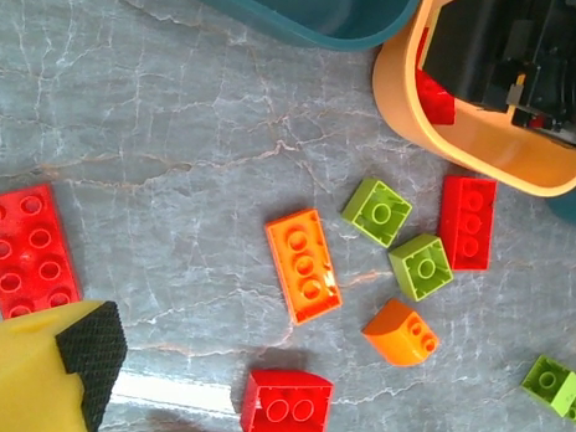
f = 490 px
[INFO] the olive green lego near x=378, y=211 lateral displacement relative to the gripper: right 0.013 m
[INFO] end effector approach offset of the red lego near x=16, y=224: 0.116 m
[INFO] the olive green lego near x=378, y=211 camera distance: 0.314 m
[INFO] the red lego near x=16, y=224 lateral position vs fingertips: left 0.159 m
[INFO] forward gap from the fingertips along the gripper's pointing direction to the small green brick near x=420, y=262: 0.187 m
[INFO] hand lateral shift for the small green brick near x=420, y=262: right 0.041 m
